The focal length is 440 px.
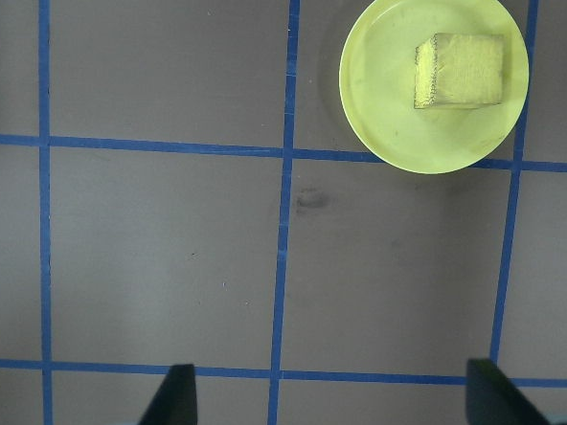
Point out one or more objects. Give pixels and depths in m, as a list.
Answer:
- yellow block (462, 70): 0.384 m

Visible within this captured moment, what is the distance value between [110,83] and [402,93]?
29.0 centimetres

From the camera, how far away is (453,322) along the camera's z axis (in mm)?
477

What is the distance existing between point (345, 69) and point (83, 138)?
269 millimetres

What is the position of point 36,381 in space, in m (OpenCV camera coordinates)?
(-0.266, 0.182, 0.485)

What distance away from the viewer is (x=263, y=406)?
49.1cm

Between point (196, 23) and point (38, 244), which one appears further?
point (38, 244)

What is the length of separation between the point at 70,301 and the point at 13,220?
0.10 meters

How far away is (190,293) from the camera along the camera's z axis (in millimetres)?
471

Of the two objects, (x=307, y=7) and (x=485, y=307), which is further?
(x=485, y=307)

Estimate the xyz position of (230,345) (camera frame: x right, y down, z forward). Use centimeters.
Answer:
(-5.7, 14.3, 48.0)

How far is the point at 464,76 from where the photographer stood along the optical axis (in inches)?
15.15

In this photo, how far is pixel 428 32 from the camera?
431mm

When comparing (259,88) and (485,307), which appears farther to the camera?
(485,307)

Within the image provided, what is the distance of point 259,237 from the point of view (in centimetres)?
46.3

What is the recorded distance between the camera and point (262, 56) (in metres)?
0.44

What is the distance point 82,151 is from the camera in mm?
450

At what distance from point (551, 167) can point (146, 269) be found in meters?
0.44
